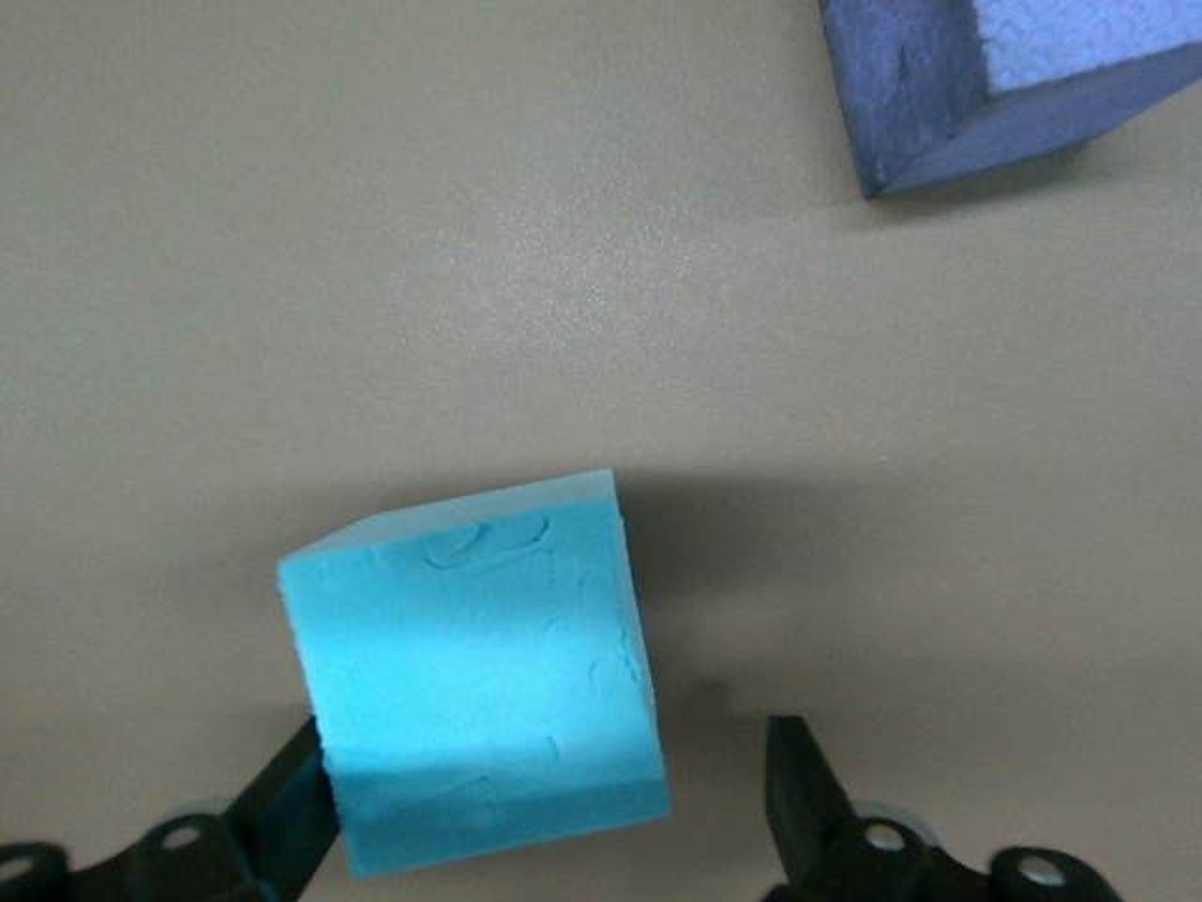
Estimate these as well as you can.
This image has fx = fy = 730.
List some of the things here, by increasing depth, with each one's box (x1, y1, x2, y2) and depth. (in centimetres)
1. light blue foam cube: [278, 472, 669, 876]; 12.6 cm
2. dark blue block: [821, 0, 1202, 195]; 13.9 cm

